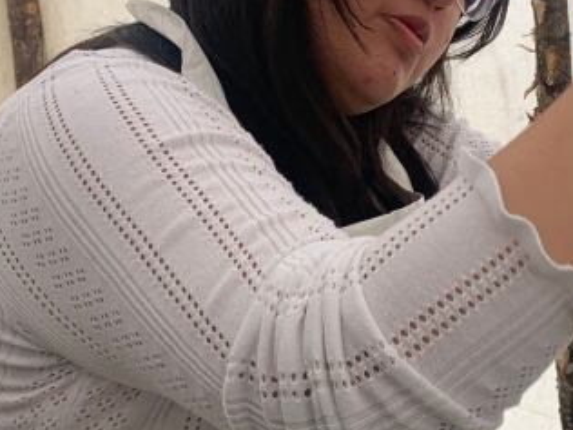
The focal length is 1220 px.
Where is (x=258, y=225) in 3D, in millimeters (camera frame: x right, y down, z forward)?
(-20, 7, 891)

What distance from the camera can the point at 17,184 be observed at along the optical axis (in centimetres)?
101

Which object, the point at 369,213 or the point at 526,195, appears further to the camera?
the point at 369,213

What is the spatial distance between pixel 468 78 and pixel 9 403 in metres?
2.12

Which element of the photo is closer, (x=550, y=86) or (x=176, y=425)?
(x=176, y=425)

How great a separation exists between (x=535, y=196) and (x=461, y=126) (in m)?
0.88

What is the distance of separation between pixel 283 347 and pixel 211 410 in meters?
0.12

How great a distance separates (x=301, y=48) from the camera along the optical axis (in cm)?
119

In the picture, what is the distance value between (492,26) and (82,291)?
74 centimetres

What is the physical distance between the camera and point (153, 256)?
91cm

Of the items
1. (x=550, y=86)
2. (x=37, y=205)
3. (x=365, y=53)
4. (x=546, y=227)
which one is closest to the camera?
(x=546, y=227)

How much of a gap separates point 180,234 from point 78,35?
12.4ft

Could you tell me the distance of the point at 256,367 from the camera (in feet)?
2.77

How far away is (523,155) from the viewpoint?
0.80 m

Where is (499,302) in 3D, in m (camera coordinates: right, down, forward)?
(0.14, 0.06, 0.80)

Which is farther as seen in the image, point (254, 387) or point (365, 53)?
point (365, 53)

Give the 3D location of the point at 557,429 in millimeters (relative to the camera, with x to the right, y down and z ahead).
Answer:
(734, 580, 3293)

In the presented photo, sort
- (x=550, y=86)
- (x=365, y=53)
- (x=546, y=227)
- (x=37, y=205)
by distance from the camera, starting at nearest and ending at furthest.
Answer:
(x=546, y=227) → (x=37, y=205) → (x=365, y=53) → (x=550, y=86)

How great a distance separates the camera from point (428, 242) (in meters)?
0.82

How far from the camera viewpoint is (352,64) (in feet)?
3.88

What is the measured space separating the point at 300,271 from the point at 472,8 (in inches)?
23.7

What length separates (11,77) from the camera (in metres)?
4.78

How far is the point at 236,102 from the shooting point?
1.21 metres
